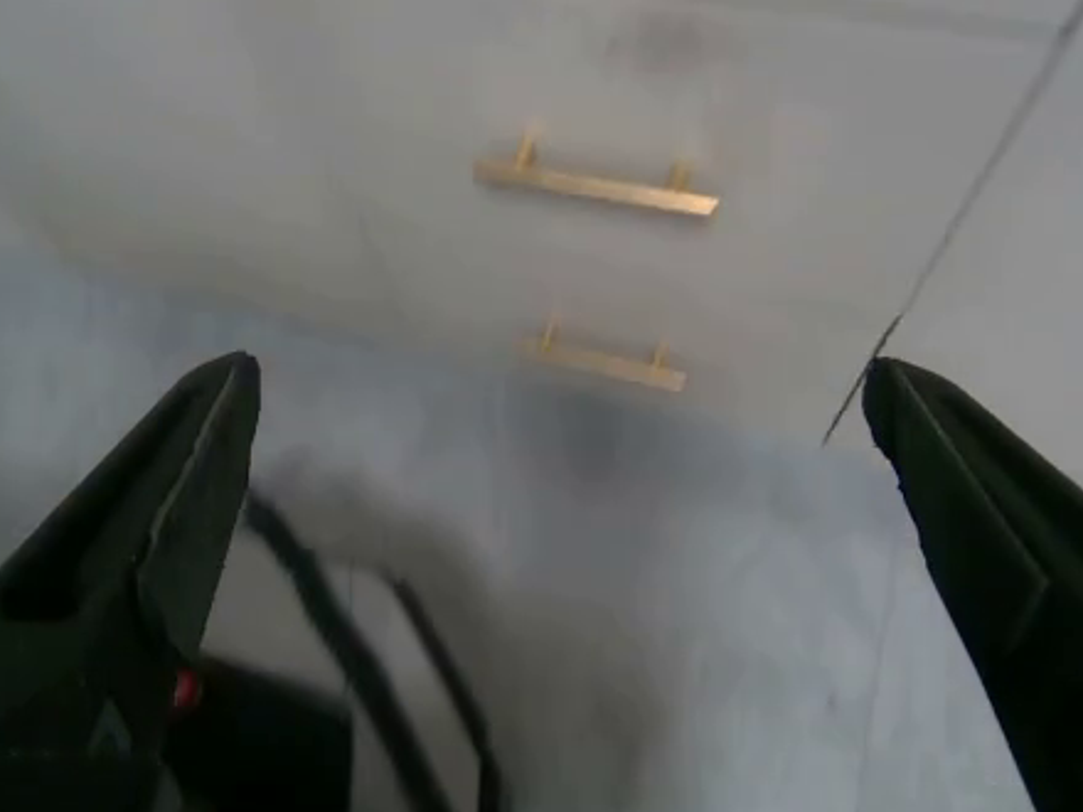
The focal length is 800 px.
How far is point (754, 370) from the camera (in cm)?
60.8
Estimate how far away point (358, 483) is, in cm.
86.5
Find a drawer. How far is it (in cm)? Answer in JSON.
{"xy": [833, 119], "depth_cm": 38.3}
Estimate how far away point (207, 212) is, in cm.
68.2
